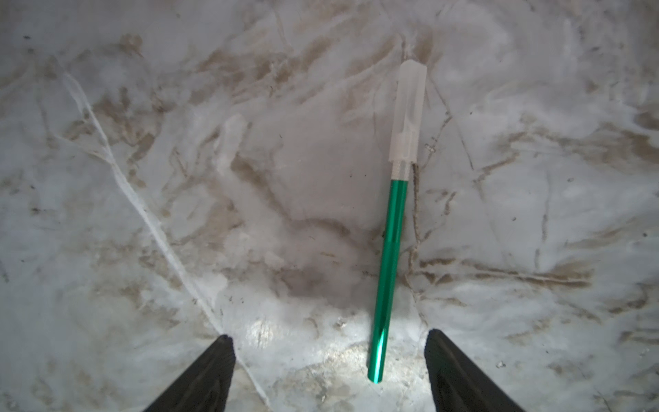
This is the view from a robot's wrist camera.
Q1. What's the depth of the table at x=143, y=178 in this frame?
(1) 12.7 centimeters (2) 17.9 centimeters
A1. 1

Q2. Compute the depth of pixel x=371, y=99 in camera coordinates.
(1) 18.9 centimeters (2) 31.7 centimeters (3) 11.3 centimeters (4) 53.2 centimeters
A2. 3

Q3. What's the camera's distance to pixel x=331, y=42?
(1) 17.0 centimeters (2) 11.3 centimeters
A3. 2

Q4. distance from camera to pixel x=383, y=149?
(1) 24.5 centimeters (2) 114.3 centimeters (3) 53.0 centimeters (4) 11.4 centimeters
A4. 4

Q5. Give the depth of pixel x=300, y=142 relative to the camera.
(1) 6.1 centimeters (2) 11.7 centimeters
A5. 2

